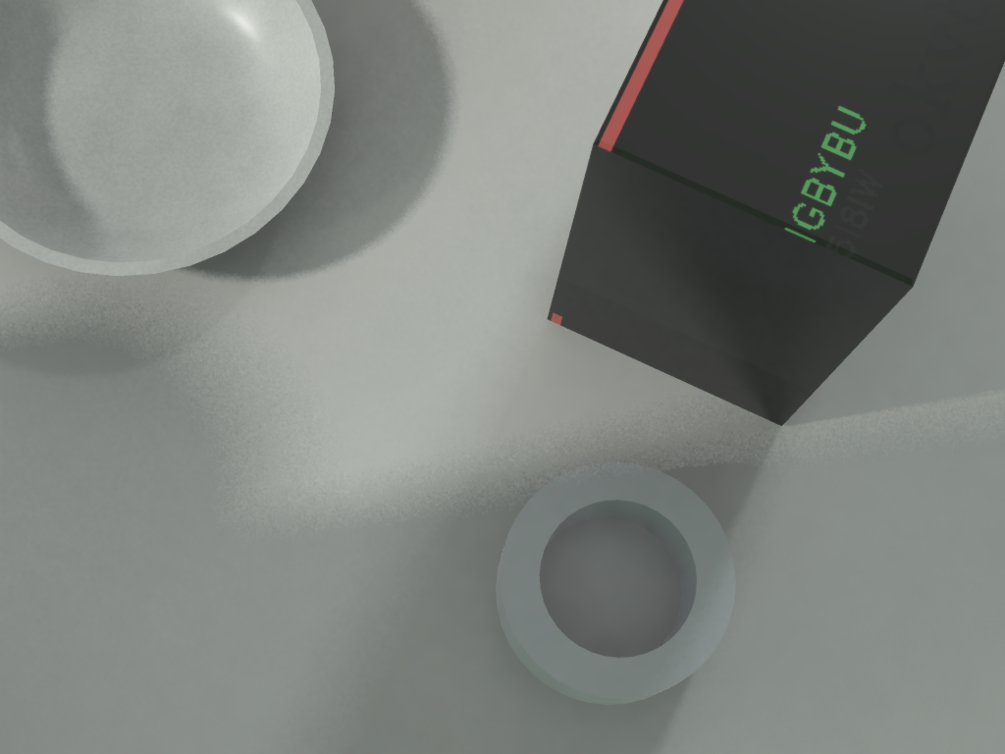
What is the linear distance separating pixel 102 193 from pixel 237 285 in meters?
0.04

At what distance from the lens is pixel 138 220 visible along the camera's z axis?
0.34m

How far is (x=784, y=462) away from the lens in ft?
1.11

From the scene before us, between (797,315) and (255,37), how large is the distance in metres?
0.15

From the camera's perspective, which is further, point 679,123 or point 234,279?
point 234,279

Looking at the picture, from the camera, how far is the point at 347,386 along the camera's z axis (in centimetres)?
33.8

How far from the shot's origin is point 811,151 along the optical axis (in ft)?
0.84

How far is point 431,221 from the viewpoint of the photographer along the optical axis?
0.35 metres

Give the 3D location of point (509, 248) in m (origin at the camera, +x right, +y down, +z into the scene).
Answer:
(0.002, -0.029, 0.349)

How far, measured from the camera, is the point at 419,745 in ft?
1.04

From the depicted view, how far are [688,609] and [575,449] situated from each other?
0.04 metres

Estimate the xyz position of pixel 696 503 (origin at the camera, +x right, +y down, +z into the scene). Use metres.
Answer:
(0.040, 0.026, 0.316)

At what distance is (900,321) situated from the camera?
349 millimetres

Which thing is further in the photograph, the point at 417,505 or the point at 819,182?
the point at 417,505

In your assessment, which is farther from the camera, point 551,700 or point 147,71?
point 147,71

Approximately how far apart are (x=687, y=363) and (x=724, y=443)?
22mm

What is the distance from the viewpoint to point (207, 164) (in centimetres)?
34.6
